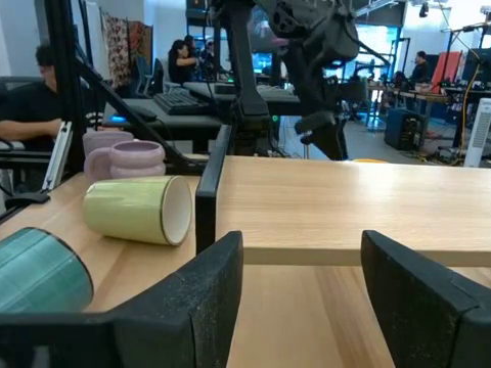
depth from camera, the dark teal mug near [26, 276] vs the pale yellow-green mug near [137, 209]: closer
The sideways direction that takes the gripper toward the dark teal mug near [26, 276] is left.
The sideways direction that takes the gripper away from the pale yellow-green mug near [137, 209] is right.
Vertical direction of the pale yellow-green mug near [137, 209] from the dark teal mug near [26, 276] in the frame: up
